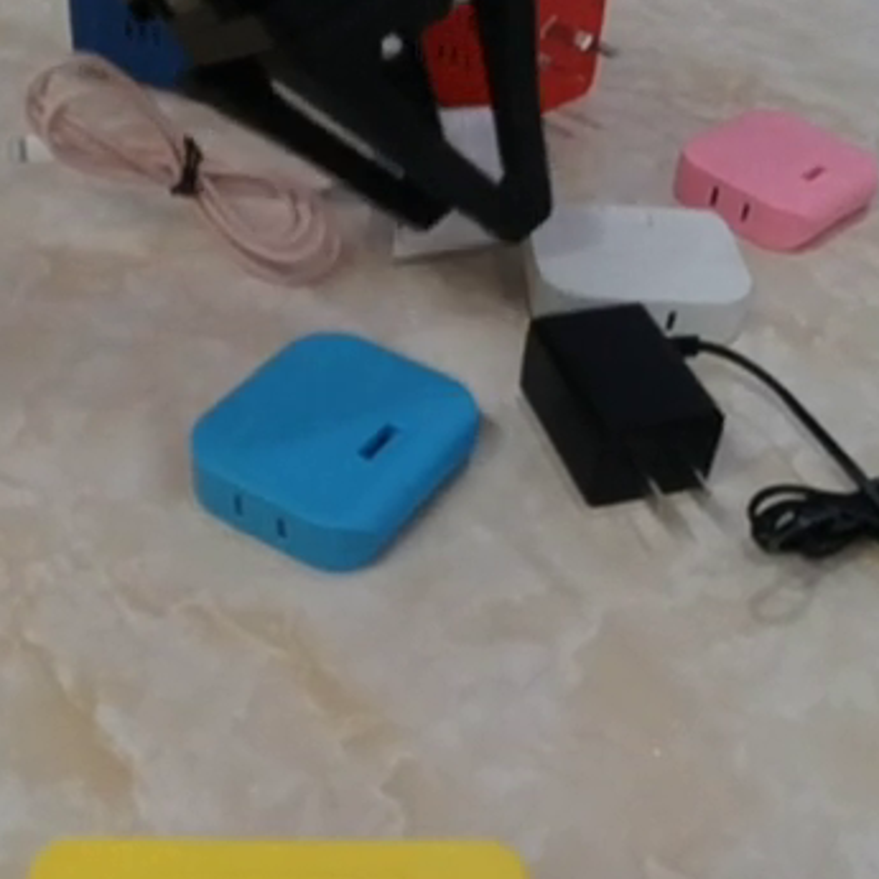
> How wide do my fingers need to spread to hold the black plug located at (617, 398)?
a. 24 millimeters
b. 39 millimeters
b
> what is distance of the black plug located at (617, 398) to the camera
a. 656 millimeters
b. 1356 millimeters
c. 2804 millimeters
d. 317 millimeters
d
